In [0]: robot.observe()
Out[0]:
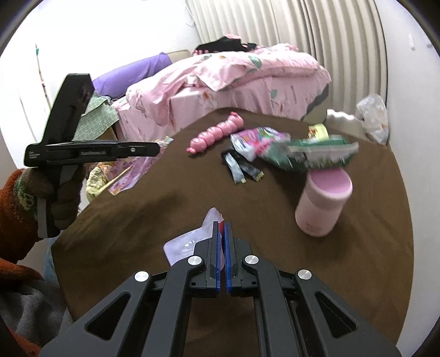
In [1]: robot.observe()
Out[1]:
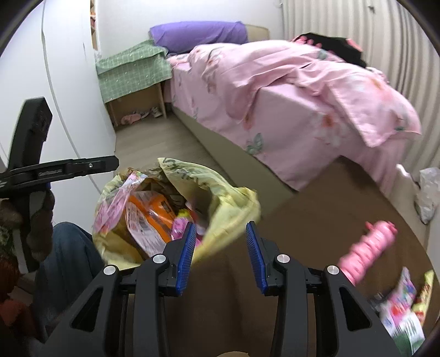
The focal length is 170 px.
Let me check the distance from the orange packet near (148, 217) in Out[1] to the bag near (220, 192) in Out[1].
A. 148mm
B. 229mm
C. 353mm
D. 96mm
A.

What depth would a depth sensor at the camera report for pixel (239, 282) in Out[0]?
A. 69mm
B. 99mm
A.

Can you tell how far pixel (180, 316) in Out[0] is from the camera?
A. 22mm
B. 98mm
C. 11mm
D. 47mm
D.

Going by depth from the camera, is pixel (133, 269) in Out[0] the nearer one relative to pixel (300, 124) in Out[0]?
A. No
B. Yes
B.

